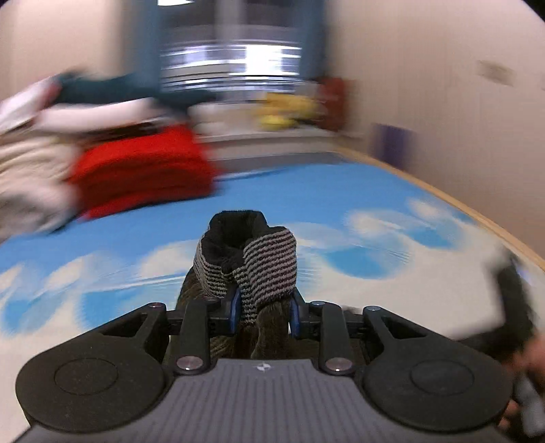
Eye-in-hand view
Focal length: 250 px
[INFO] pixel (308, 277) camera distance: 51.9 centimeters.
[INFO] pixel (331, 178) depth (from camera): 102.1 centimeters.
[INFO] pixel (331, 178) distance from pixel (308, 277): 62.0 centimeters.
